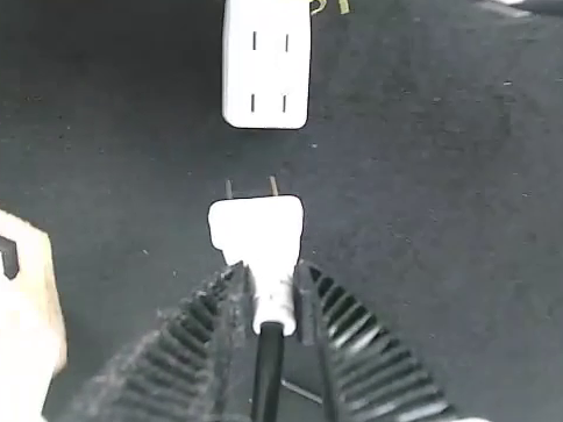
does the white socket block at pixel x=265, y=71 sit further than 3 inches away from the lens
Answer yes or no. Yes
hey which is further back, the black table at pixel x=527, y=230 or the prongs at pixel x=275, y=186 The black table
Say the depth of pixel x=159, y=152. Approximately 8.2 inches
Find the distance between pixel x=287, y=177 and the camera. Approximately 8.8 inches
